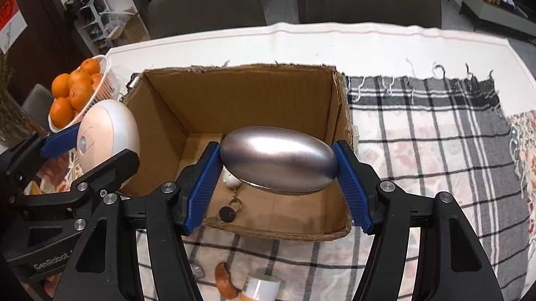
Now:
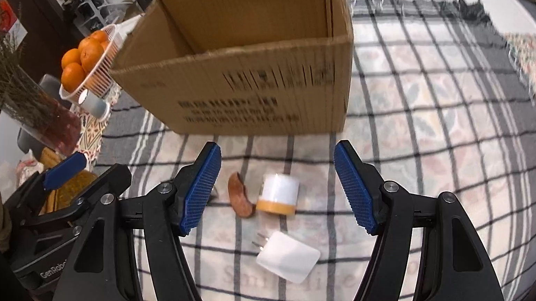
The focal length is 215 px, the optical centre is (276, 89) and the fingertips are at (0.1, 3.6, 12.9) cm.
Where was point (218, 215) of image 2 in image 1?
[204, 291]
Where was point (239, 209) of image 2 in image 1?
[224, 292]
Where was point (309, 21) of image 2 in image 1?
[309, 124]
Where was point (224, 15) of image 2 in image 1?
[218, 105]
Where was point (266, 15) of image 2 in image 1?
[264, 111]
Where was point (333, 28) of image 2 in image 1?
[334, 137]
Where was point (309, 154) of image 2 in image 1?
[293, 256]
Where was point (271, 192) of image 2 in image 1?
[254, 292]
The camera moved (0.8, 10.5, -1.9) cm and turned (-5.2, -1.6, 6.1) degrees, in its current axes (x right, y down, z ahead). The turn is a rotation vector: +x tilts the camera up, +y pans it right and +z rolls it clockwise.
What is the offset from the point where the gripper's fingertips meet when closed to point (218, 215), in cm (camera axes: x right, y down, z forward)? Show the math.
Match in image 1: (204, 291)
Lens distortion: too large to triangulate
Estimated depth ≈ 21.7 cm
Right of the camera ≈ -7.0 cm
Down from the camera ≈ 15.0 cm
Offset = (right, down, depth) - fingertips = (-7.0, 15.0, 21.7) - (0.1, 3.6, 12.9) = (-7.1, 11.4, 8.8) cm
Between the fingers? no
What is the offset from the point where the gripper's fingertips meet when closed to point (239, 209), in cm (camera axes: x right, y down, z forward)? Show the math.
Match in image 1: (224, 292)
Lens distortion: too large to triangulate
Estimated depth ≈ 20.9 cm
Right of the camera ≈ -4.1 cm
Down from the camera ≈ 13.3 cm
Offset = (right, down, depth) - fingertips = (-4.1, 13.3, 20.9) - (0.1, 3.6, 12.9) = (-4.2, 9.7, 8.0) cm
Between the fingers? no
